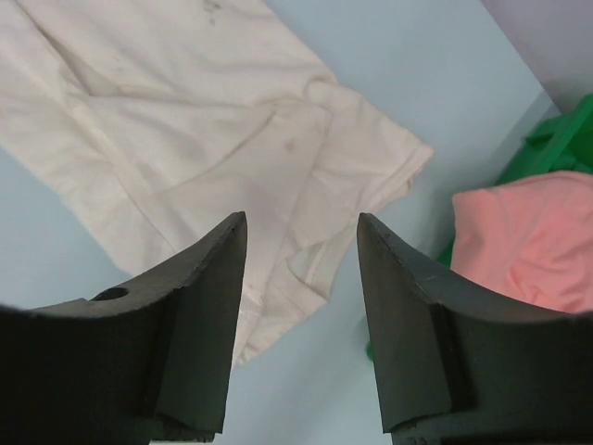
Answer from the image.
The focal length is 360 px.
Prompt: From point column 470, row 42, how far is point column 272, row 316 in cm?
Response: Close to 35.4cm.

Prompt: Which one is deeper in the image, point column 470, row 42 or point column 272, row 316?
Response: Point column 470, row 42 is more distant.

Prompt: So how much further back is point column 466, row 152 than point column 201, row 123, then in cm?
Response: About 10.5cm.

Prompt: Quick one: depth of point column 253, row 250 in cm?
Response: About 32.0cm.

